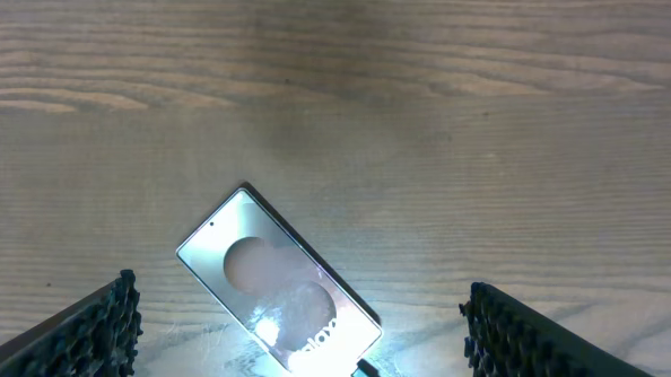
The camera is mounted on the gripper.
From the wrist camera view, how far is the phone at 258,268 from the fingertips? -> About 21.5 cm straight-line.
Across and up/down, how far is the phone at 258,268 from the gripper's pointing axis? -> It's 4.4 cm to the left and 13.0 cm down in the gripper's frame.
